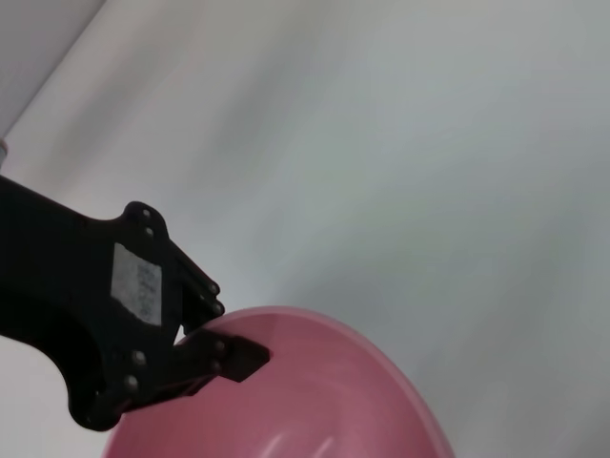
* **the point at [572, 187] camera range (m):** 0.32
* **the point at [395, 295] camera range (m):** 0.34
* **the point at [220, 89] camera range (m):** 0.44
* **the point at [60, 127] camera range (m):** 0.49
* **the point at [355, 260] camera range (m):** 0.36
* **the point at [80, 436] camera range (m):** 0.39
